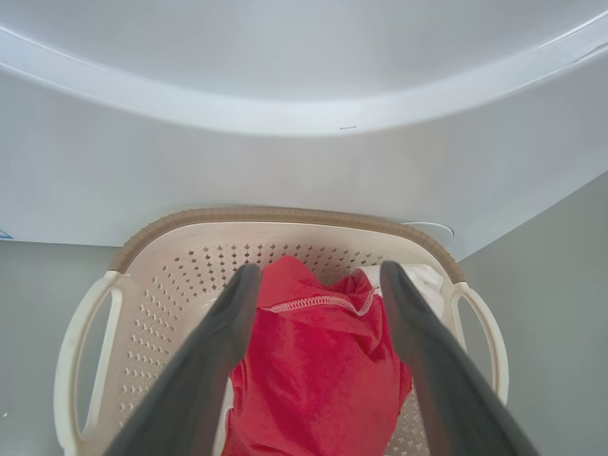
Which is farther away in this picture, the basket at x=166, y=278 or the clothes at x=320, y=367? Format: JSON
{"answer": "basket"}
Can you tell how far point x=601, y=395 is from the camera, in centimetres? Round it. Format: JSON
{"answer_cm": 39}
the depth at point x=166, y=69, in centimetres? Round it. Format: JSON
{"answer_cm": 17}
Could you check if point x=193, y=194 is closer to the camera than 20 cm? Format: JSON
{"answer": false}
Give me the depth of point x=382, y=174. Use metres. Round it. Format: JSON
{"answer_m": 0.23}
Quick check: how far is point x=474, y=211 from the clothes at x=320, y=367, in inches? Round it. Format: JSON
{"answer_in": 8}
